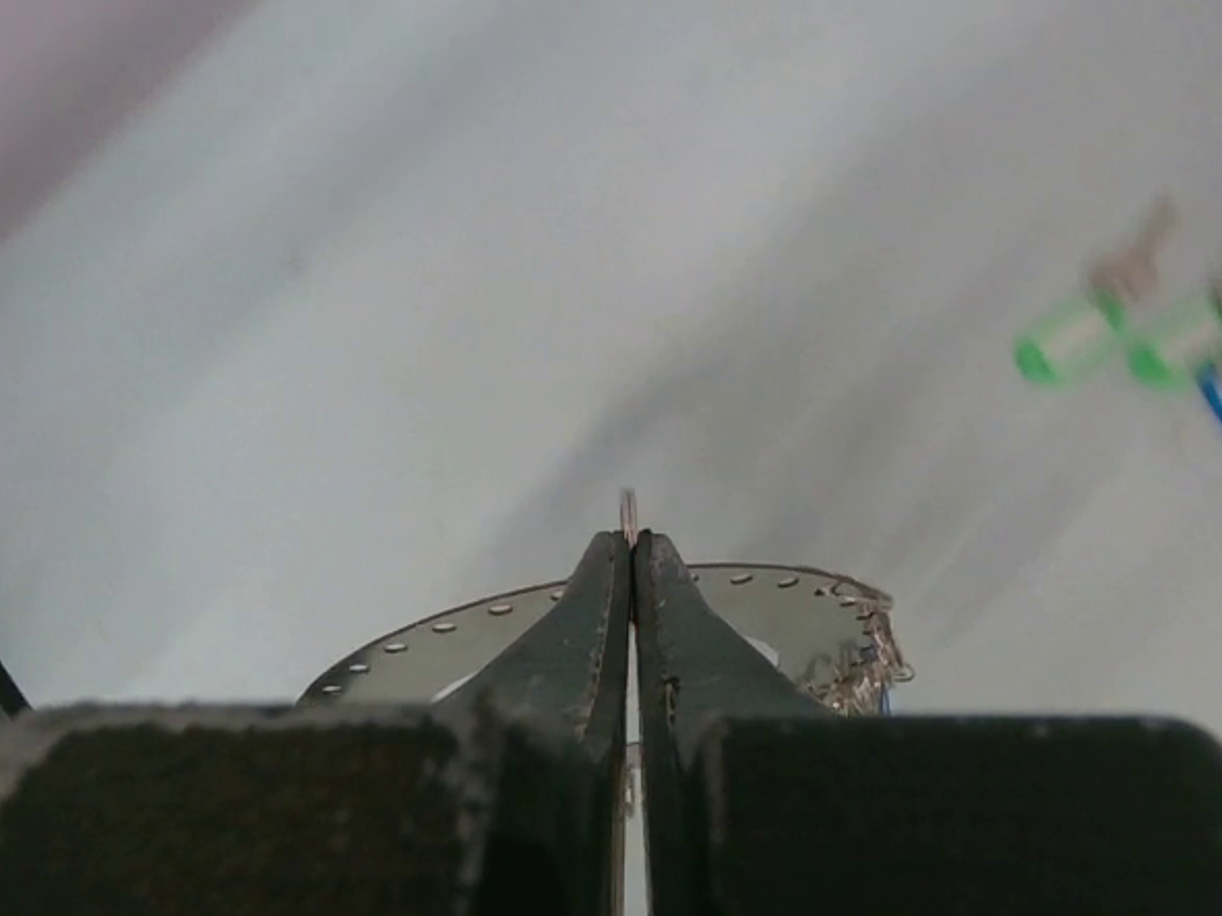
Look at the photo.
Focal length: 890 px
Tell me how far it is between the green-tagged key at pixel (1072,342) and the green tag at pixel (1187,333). About 0.046 m
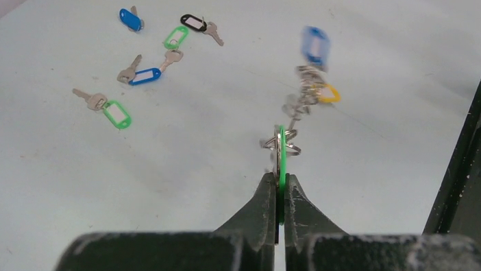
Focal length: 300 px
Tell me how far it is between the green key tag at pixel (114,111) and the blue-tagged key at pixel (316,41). About 0.326 m
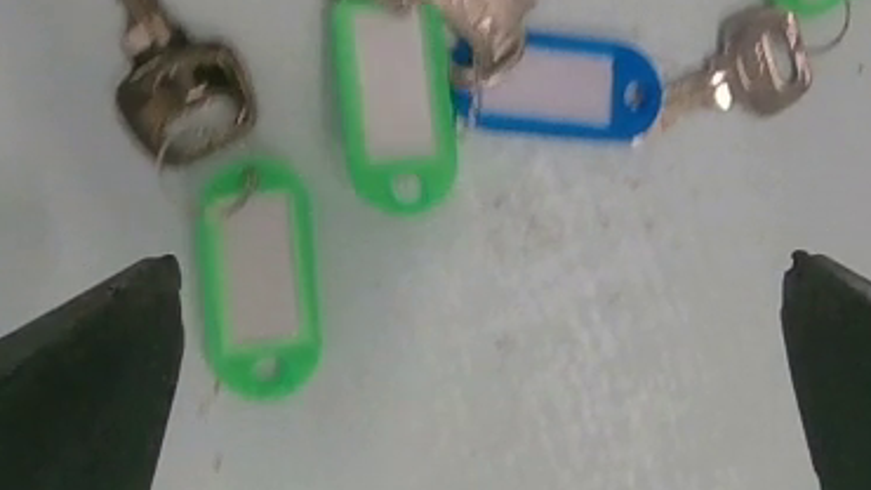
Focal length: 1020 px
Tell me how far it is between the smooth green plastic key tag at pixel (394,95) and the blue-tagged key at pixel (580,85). About 0.040 m
